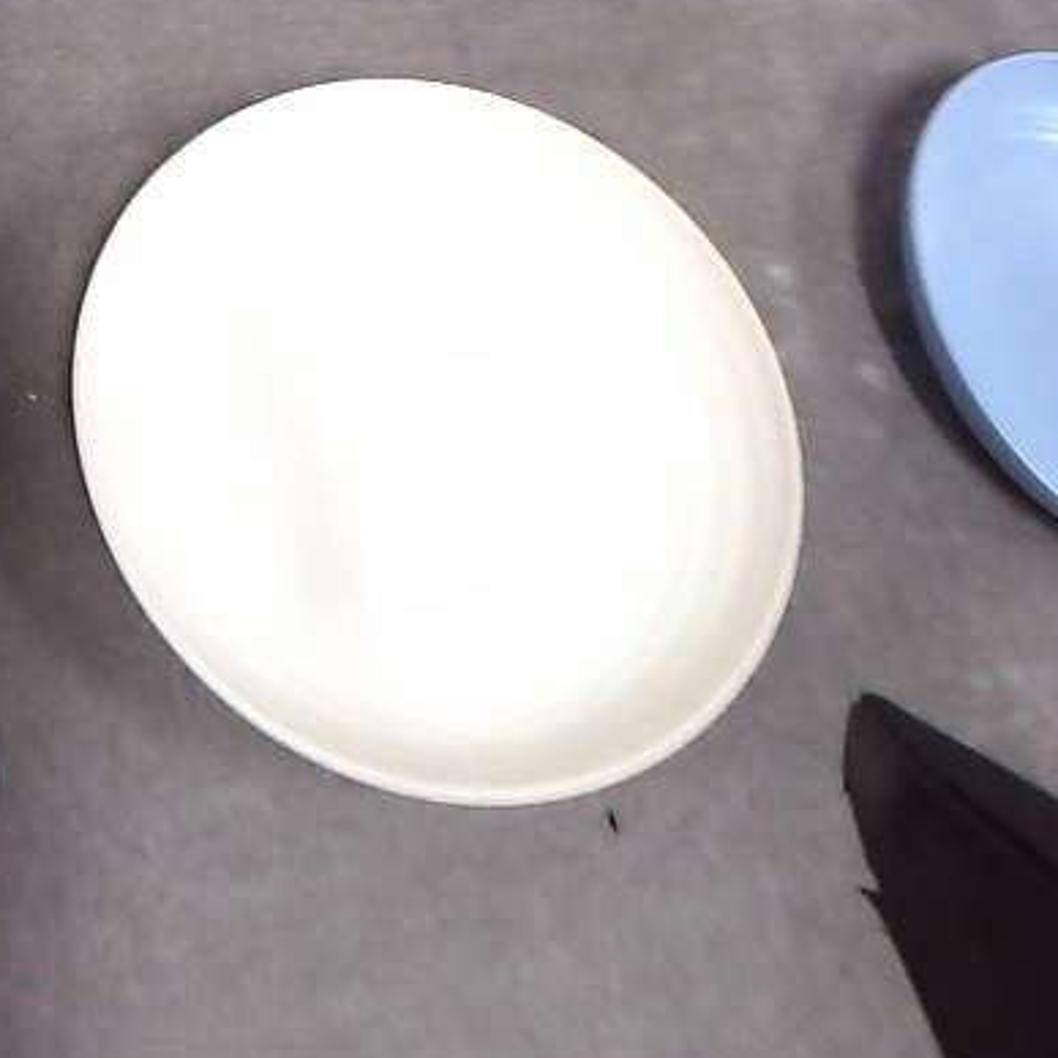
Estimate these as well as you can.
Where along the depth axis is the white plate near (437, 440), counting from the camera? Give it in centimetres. About 34.3 cm.
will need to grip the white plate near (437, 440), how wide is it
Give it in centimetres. I'd say 20.1 cm.
